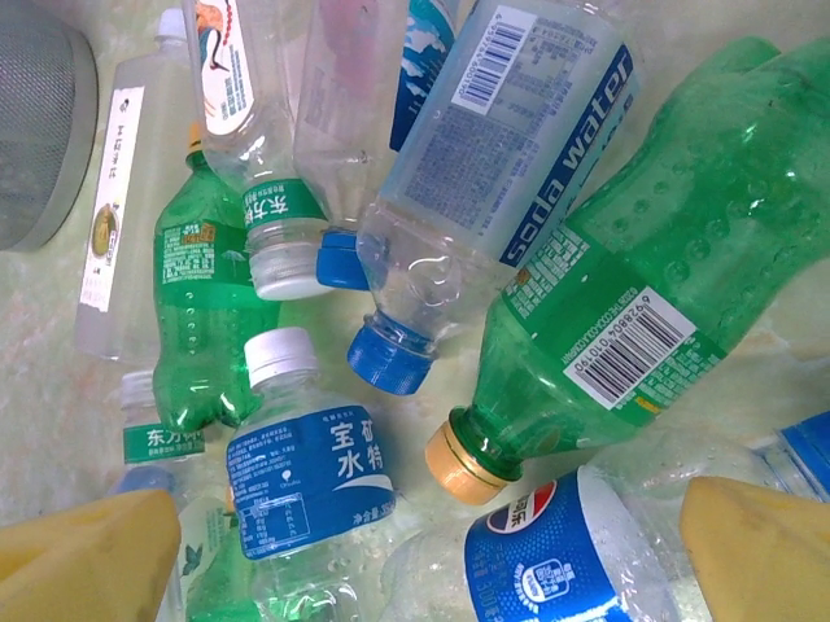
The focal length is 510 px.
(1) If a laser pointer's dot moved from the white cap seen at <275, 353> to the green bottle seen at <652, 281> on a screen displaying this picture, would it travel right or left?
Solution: right
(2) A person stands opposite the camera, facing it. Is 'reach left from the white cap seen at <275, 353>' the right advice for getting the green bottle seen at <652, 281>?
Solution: yes
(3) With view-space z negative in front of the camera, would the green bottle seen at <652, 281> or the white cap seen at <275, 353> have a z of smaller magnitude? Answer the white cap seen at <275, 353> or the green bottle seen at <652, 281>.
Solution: the green bottle
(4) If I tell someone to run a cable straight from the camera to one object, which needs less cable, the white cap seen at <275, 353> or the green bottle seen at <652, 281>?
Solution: the green bottle
